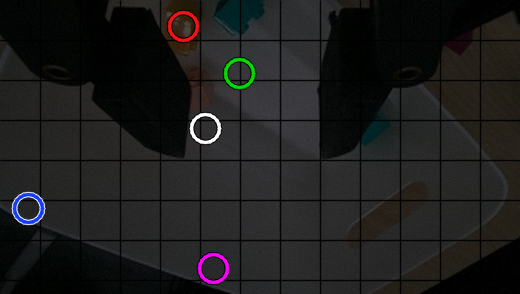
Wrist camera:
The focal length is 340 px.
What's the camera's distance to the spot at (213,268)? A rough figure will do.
24 cm
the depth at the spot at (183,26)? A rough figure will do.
23 cm
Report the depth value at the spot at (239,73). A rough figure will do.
29 cm
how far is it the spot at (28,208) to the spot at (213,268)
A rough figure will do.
12 cm
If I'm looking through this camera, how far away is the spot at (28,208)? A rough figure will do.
18 cm
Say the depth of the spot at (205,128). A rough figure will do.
32 cm
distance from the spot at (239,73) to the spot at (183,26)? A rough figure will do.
7 cm
